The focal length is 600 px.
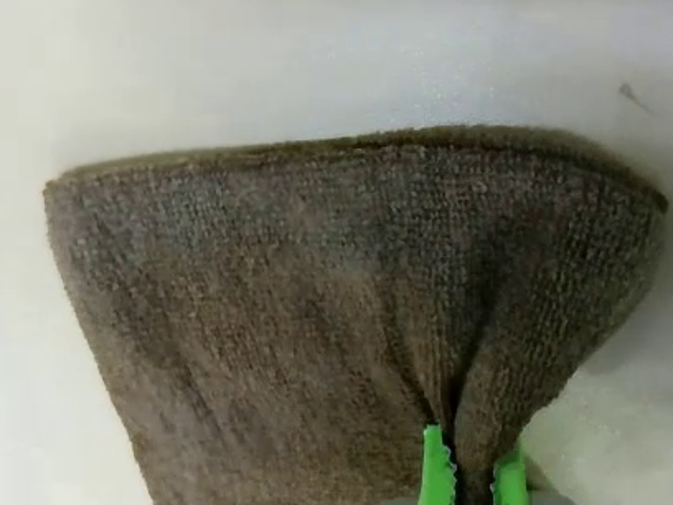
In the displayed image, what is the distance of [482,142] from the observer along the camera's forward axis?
0.399 ft

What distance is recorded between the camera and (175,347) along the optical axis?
0.515 ft

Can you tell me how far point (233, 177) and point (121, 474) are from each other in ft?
0.433

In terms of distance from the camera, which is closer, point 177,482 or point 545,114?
point 545,114

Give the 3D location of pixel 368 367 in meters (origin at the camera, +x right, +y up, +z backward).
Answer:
(0.008, -0.027, -0.142)

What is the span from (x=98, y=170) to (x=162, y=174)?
25 millimetres

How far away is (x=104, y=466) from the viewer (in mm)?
206

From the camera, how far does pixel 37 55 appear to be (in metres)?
0.148

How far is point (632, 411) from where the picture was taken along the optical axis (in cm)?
13.5

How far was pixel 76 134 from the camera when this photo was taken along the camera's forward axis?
0.153m

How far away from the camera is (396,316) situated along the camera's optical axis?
135mm

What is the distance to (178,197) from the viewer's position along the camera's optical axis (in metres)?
0.143

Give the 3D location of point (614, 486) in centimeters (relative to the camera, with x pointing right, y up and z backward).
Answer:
(7.6, -6.3, -14.4)

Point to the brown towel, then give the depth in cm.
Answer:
(329, 304), 14.0 cm

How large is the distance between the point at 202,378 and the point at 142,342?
20 millimetres

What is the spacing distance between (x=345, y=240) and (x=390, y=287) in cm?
1.5

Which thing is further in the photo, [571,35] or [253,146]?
[253,146]

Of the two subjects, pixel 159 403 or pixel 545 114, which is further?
pixel 159 403
